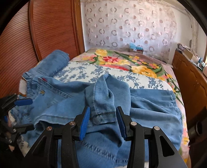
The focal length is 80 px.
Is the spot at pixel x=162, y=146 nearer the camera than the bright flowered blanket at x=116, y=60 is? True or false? True
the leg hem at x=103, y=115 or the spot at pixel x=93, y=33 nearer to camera leg hem at x=103, y=115
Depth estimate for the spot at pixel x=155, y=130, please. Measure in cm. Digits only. 6.1
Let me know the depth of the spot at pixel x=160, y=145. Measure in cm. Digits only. 4.4
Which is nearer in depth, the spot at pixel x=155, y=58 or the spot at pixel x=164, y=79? spot at pixel x=164, y=79
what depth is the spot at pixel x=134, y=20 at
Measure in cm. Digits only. 136.6
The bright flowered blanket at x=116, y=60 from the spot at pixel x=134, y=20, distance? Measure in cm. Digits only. 136.3
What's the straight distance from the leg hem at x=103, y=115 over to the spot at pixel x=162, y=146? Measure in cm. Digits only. 9.1
